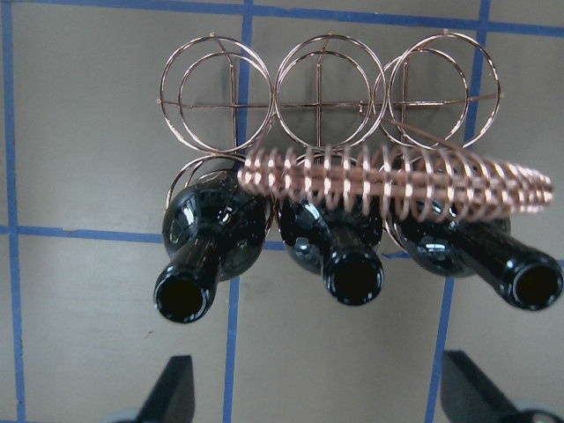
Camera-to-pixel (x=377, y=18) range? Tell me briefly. Its depth is about 0.405 m.
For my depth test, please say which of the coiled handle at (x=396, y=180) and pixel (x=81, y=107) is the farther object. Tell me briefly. Farther: pixel (x=81, y=107)
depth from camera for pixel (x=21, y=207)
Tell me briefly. Looks like 0.437 m.
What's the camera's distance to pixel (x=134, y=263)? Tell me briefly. Depth: 0.448 m.
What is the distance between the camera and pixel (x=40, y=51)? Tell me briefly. Depth: 0.409 m.
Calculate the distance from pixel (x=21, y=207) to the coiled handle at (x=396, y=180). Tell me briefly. ~0.435 m
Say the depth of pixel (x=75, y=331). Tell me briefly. Looks like 0.461 m.
